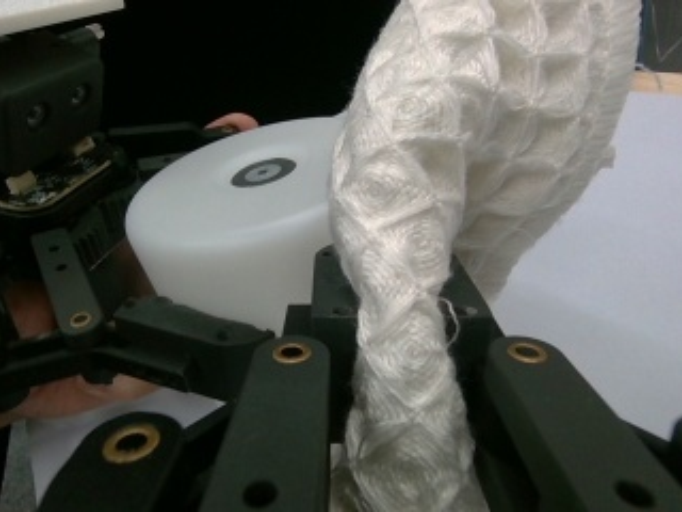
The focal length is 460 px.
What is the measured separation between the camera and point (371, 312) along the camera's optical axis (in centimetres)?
7.3

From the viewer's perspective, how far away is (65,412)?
222 millimetres

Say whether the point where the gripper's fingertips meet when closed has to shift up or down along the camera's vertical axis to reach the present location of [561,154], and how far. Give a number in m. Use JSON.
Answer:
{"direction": "up", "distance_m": 0.026}

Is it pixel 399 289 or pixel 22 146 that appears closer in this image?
pixel 399 289

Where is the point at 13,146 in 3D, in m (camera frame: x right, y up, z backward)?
(-0.095, 0.032, -0.134)

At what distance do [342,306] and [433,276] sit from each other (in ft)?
0.058

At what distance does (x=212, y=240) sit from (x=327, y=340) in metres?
0.052

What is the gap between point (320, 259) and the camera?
0.112m

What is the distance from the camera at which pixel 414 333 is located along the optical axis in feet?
0.229

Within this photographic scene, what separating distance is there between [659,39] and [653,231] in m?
1.549

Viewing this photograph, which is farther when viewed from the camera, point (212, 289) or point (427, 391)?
point (212, 289)

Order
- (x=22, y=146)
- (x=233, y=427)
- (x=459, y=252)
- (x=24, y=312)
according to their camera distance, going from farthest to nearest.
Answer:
1. (x=24, y=312)
2. (x=22, y=146)
3. (x=459, y=252)
4. (x=233, y=427)

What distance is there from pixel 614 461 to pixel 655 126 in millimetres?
368

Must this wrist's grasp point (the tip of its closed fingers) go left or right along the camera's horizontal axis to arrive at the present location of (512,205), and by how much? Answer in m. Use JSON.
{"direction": "right", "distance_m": 0.025}

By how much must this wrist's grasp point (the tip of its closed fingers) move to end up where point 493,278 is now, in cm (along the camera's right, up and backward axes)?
(3.2, 0.0, -1.3)

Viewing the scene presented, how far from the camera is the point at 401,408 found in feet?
0.224

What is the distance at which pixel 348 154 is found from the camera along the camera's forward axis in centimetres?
7.9

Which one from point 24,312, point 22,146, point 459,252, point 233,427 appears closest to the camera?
point 233,427

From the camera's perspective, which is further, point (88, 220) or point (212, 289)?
point (88, 220)

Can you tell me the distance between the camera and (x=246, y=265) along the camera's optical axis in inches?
4.68

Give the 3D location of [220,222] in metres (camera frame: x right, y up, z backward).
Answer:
(-0.032, 0.009, -0.123)

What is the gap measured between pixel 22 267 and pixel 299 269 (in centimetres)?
10.1

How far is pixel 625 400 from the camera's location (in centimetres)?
18.9

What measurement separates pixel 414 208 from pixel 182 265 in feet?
0.232

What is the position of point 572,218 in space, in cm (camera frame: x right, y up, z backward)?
(14.2, 2.3, -28.3)

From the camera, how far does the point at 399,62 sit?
0.078m

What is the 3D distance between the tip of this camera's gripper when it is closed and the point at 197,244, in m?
0.047
